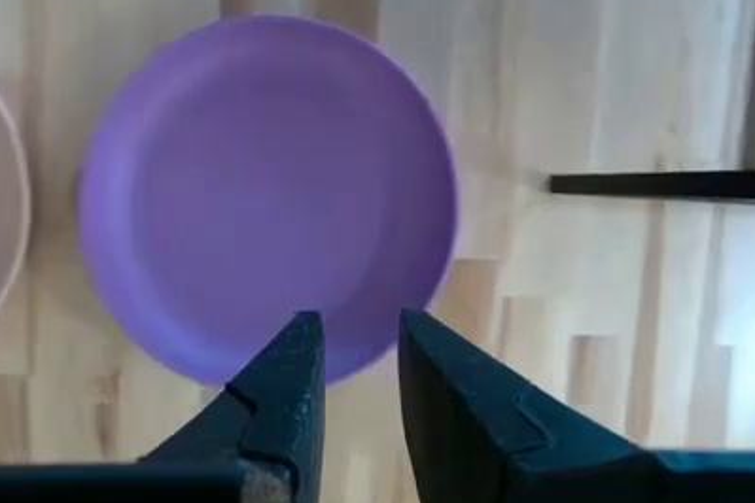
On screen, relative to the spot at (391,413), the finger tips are higher.
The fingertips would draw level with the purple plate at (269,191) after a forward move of 228 millimeters.
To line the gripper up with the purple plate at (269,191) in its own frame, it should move 31 millimeters to the left and 42 millimeters down.
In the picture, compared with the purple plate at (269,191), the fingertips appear lower.
